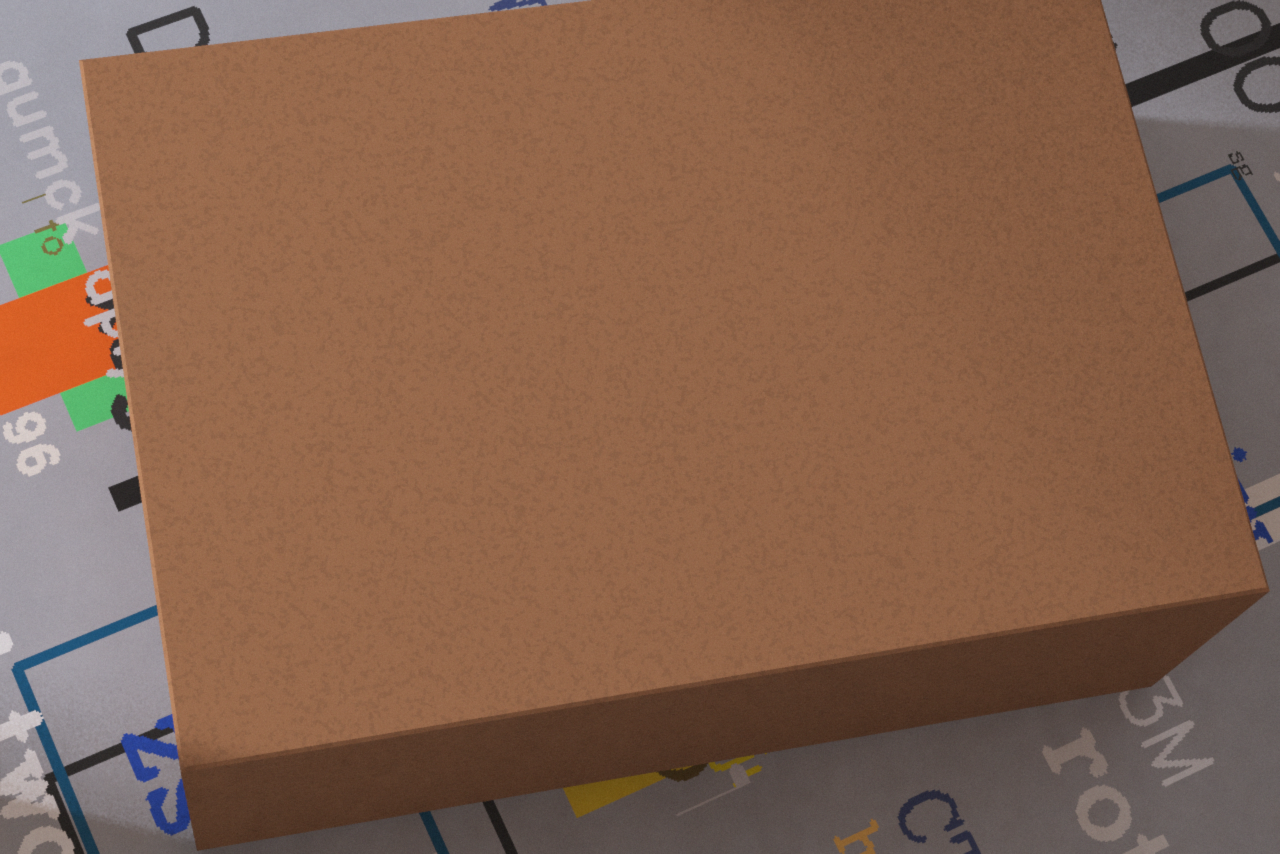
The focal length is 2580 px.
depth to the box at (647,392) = 55.3 centimeters
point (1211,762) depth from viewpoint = 63.0 centimeters
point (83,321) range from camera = 63.3 centimeters
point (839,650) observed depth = 53.9 centimeters
